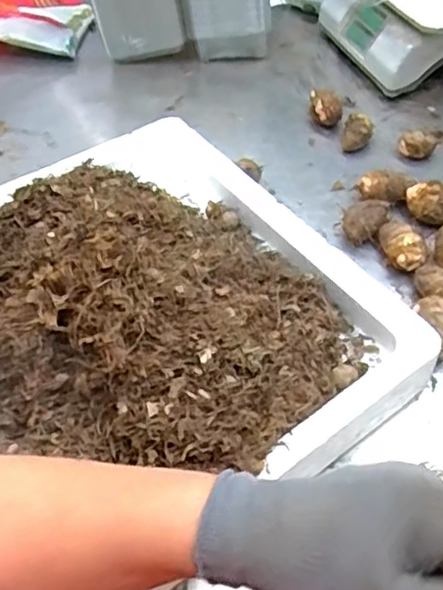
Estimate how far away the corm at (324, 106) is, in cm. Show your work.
Endpoints: (326, 89), (326, 129)
Physical size ≈ 5.7 cm
Size in the image = 129 - 89 = 40 px
Focal length ≈ 600 px
Depth = focal length · physical size / size in the image = 600 · 5.7 / 40 = 85.5 cm
